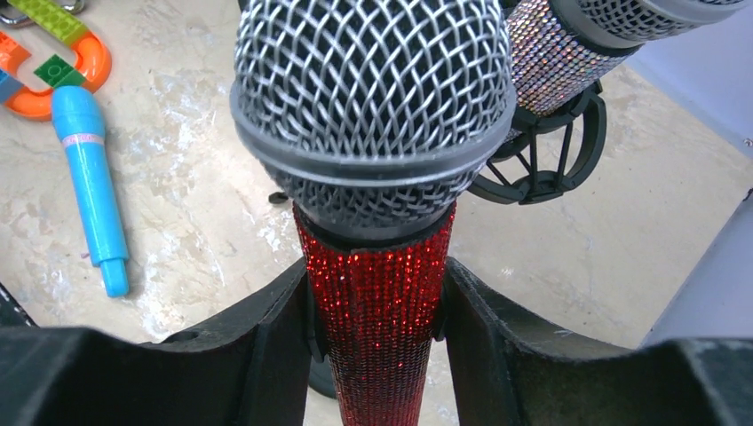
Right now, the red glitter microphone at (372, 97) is 3.9 inches from the gripper tips.
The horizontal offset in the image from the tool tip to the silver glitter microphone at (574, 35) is 2.4 inches to the right.
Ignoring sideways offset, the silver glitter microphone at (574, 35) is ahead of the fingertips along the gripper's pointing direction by 1.6 inches.
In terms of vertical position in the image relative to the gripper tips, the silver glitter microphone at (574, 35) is further up.
